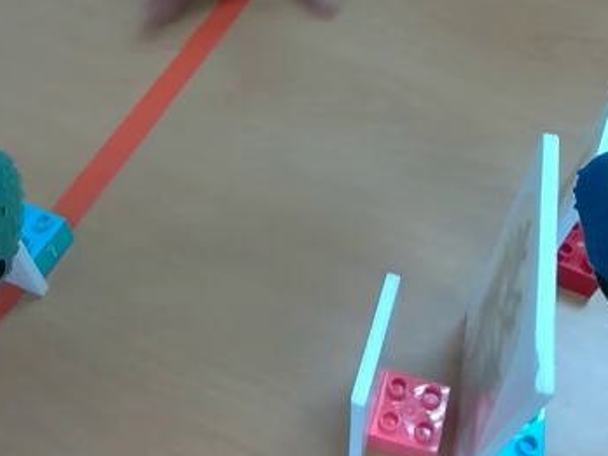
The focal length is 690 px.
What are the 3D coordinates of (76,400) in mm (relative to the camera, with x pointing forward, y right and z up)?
(349, -109, -83)

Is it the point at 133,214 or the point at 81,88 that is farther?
the point at 81,88

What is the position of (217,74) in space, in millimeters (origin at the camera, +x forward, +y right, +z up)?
(463, -58, 105)

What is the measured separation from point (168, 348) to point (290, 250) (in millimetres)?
82

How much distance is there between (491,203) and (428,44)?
5.47 inches

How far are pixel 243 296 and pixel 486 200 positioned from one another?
0.498ft

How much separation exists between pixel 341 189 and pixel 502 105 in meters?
0.126

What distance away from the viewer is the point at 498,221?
1.291 feet

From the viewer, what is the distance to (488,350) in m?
0.276

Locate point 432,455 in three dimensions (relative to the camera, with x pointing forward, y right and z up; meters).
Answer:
(0.314, 0.058, -0.102)

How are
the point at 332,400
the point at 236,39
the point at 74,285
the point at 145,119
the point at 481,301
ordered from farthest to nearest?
the point at 236,39, the point at 145,119, the point at 74,285, the point at 332,400, the point at 481,301

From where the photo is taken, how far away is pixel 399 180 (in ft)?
1.346

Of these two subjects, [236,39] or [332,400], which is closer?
[332,400]

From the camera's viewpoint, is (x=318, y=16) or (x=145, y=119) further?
(x=318, y=16)

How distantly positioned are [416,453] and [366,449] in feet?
0.083

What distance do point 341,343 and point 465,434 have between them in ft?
0.270

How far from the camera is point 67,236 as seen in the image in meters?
0.389

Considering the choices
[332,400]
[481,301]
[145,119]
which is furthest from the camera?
[145,119]

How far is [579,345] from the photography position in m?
0.351

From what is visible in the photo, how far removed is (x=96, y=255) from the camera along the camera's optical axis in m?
0.391

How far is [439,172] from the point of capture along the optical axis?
41.2 cm

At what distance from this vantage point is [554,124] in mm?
429

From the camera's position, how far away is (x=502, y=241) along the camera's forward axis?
28.7cm
